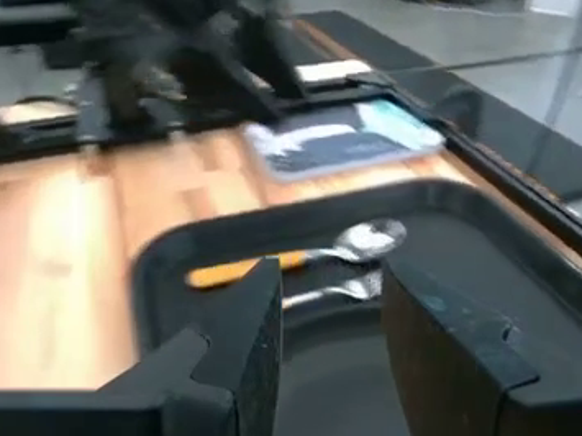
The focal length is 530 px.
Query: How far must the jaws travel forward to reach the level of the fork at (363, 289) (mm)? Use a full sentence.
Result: Projected onto the approach axis, the distance from the fingertips to the fork at (363, 289) comes to 298 mm.
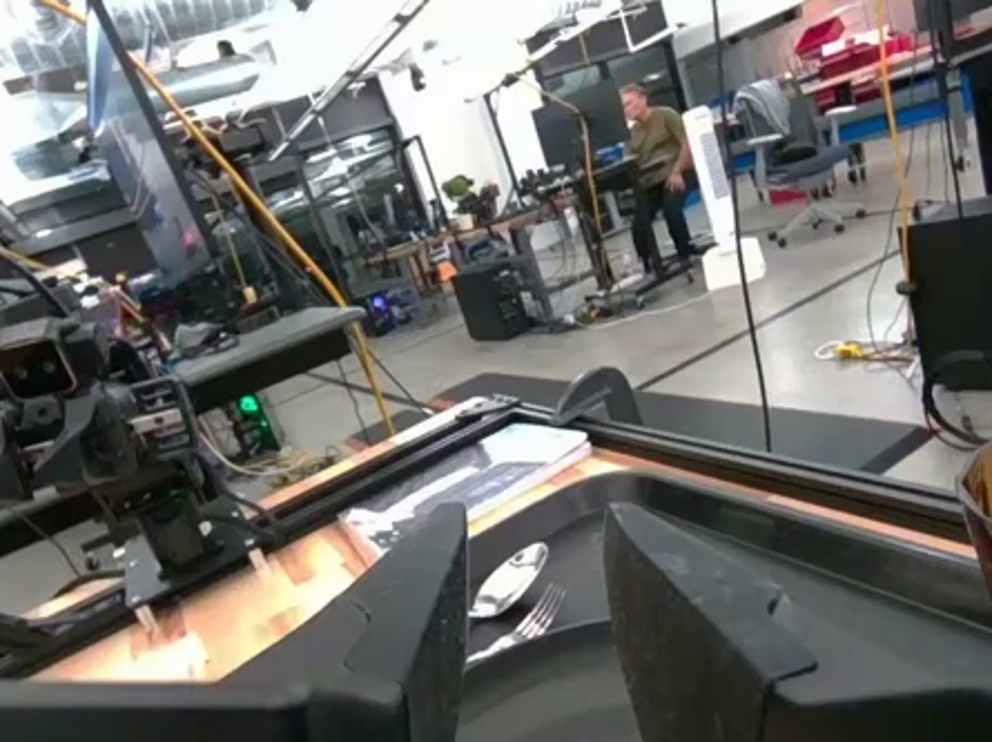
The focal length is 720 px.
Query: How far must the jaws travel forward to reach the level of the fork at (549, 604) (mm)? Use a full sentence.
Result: Projected onto the approach axis, the distance from the fingertips to the fork at (549, 604) comes to 291 mm.
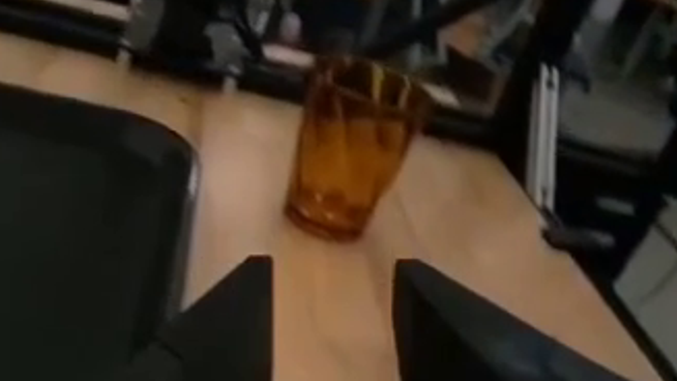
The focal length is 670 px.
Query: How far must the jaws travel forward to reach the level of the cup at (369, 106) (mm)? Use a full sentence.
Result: Projected onto the approach axis, the distance from the fingertips to the cup at (369, 106) comes to 326 mm.
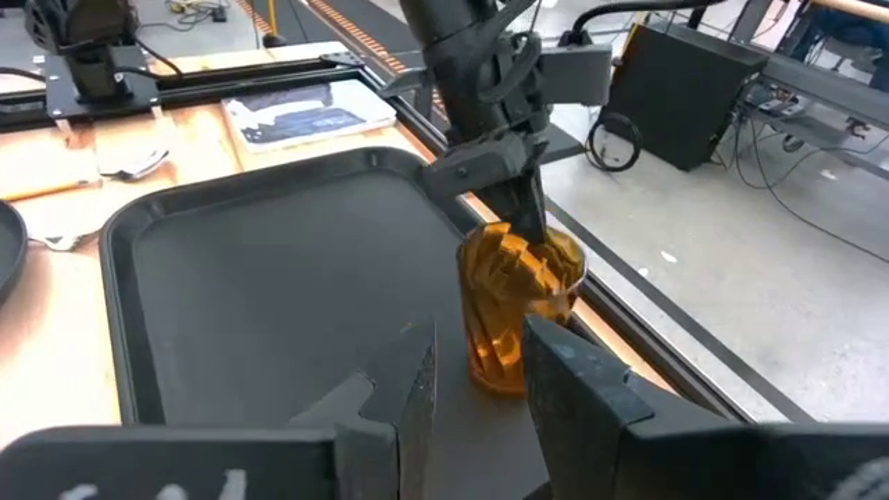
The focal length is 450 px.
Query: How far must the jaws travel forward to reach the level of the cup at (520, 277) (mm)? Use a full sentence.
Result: Projected onto the approach axis, the distance from the fingertips to the cup at (520, 277) comes to 183 mm.
